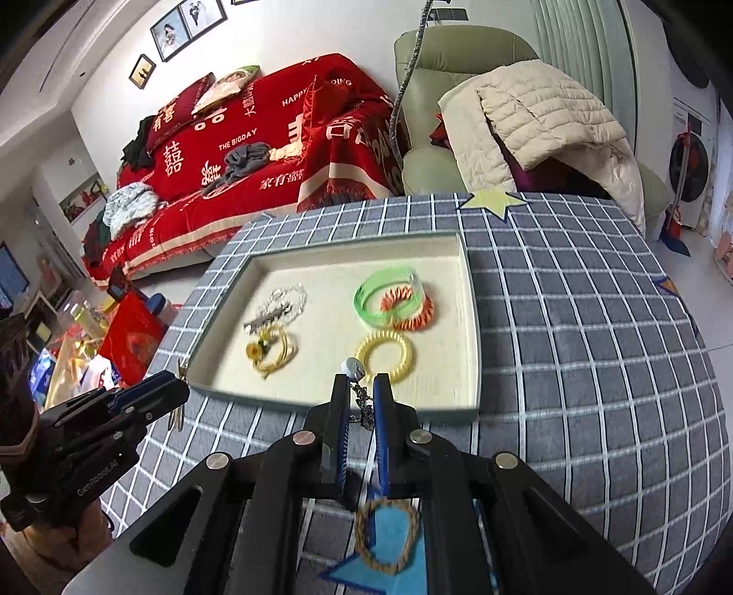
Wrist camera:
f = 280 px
Query: distance from the small pale charm at (352, 366) to point (237, 332)?
Result: 24.8 centimeters.
Query: Estimate the camera's range to point (139, 256).
Result: 142.8 centimeters.
Query: Distance of point (478, 146) from the lens?
Result: 56.2 centimeters.
Query: Is it the checked tablecloth at (573, 343) or the small pale charm at (352, 366) that's closer to the camera?
Result: The small pale charm.
Query: How far is point (237, 332) from where the picture was taken?
Result: 33.3 centimeters.
Query: Say the depth of point (216, 236).
Result: 122.2 centimeters.
